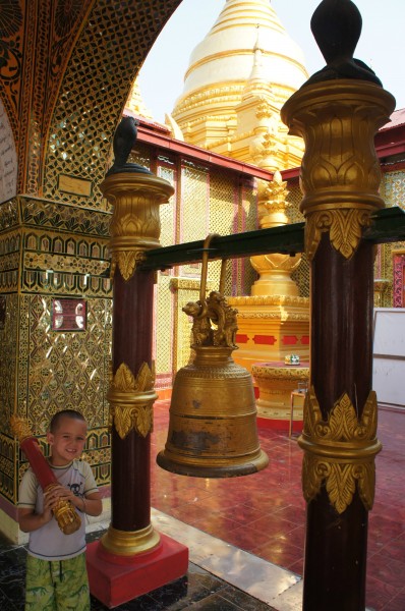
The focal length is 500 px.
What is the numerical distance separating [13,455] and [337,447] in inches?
110

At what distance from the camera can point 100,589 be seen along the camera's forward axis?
2.71m

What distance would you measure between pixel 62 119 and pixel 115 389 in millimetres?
2197

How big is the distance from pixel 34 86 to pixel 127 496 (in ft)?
9.38

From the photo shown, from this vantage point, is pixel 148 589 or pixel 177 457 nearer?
pixel 177 457

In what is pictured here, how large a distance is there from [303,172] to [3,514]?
11.0 feet

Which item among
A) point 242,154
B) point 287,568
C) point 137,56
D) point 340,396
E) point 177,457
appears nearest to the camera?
point 340,396

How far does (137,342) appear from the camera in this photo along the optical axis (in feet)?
8.98

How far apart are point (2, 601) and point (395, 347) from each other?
812 centimetres

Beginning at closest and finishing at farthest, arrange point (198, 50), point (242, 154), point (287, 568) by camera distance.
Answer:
1. point (287, 568)
2. point (242, 154)
3. point (198, 50)

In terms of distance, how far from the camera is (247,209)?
36.3 feet

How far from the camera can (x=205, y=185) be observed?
10227mm

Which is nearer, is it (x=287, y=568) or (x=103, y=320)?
(x=287, y=568)

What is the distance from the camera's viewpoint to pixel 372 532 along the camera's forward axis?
3924mm

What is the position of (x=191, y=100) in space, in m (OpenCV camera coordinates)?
(-0.32, -6.20, 15.27)

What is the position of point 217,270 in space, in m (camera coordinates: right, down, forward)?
(0.31, -0.75, 10.77)

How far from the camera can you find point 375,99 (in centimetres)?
145

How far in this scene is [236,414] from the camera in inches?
72.1

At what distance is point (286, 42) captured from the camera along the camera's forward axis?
17453 millimetres

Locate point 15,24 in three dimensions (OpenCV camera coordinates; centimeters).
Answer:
(-132, -198, 356)

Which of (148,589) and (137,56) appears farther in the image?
(137,56)

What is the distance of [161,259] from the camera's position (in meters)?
2.52

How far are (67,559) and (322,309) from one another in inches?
58.8
